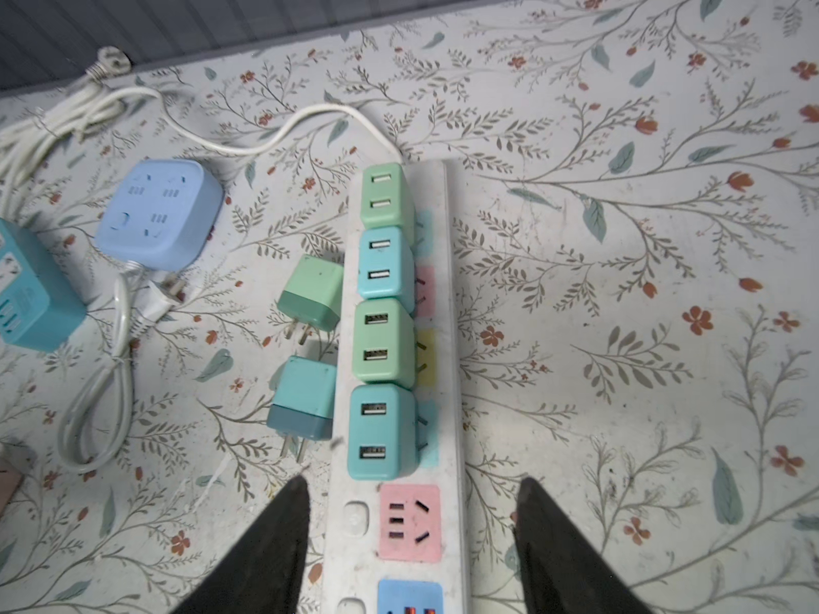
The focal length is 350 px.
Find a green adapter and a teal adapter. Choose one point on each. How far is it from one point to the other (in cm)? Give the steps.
Green adapter: at (384, 352), depth ≈ 17.5 cm
Teal adapter: at (381, 403), depth ≈ 16.5 cm
Difference across the image ≈ 2.2 cm
Depth difference = 17.5 - 16.5 = 1.0 cm
Straight-line distance = √(difference across the image² + depth difference²) = √(2.2² + 1.0²) = 2.4 cm
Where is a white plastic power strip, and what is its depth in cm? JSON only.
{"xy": [357, 568], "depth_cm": 18.4}
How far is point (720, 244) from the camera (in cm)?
23.0
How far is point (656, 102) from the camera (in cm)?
27.7
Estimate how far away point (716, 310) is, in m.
0.217
